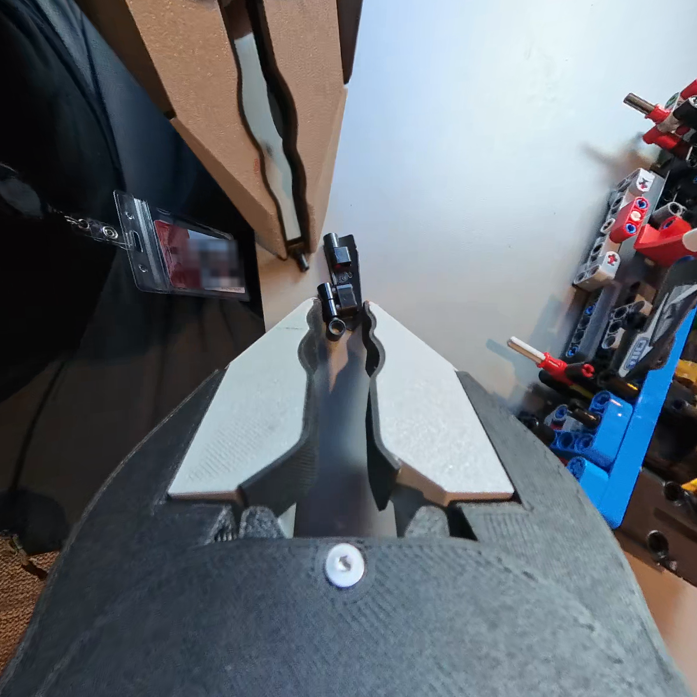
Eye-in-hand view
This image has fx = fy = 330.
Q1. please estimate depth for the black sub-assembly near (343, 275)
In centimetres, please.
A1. 15.3 cm

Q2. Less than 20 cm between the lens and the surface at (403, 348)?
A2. yes

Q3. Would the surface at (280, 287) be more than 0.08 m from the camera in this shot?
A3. yes

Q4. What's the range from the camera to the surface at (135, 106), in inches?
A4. 7.4 in

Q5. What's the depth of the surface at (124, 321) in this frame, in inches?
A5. 8.5 in

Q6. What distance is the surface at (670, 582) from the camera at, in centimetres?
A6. 14.7 cm

